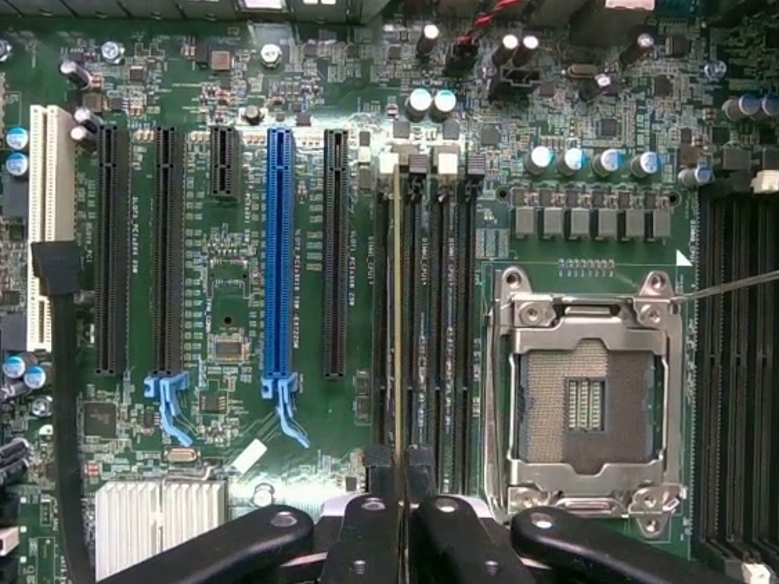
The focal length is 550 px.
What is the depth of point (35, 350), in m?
0.19
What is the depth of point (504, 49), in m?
0.20
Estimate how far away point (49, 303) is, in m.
0.18
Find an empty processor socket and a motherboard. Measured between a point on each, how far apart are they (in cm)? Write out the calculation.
Empty processor socket: pixel (590, 402), depth ≈ 20.6 cm
Motherboard: pixel (241, 112), depth ≈ 20.4 cm
Offset across the image ≈ 17.1 cm
Depth offset = 20.6 − 20.4 = 0.2 cm
Straight-line distance = √(offset across the image² + depth offset²) = √(17.1² + 0.2²) = 17.1 cm
